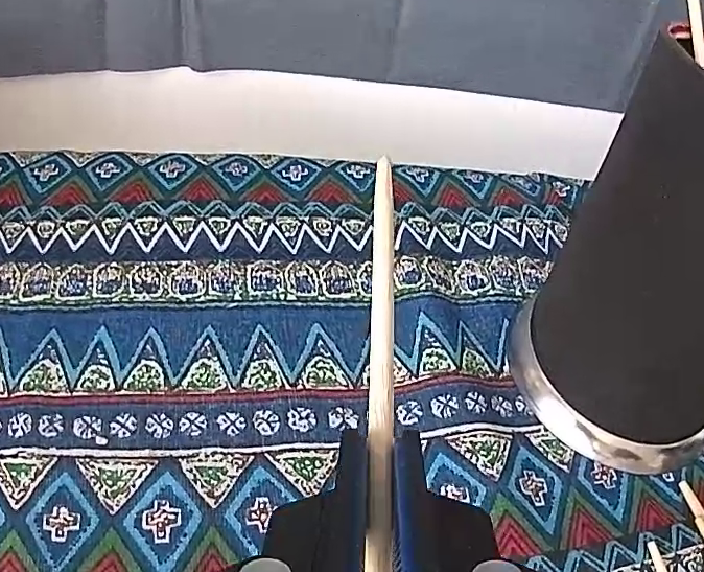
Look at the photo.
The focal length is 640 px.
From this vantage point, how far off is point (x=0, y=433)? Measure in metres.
It's about 0.226 metres away.
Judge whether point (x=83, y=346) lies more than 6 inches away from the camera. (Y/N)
Y
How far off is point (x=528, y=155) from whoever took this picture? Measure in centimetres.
I'd say 52.5 centimetres.
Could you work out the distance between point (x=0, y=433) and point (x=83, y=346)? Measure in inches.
Roughly 2.2 inches.
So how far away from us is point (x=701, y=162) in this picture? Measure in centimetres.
Estimated at 18.6 centimetres.
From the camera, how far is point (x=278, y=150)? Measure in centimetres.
Depth: 49.9 centimetres.
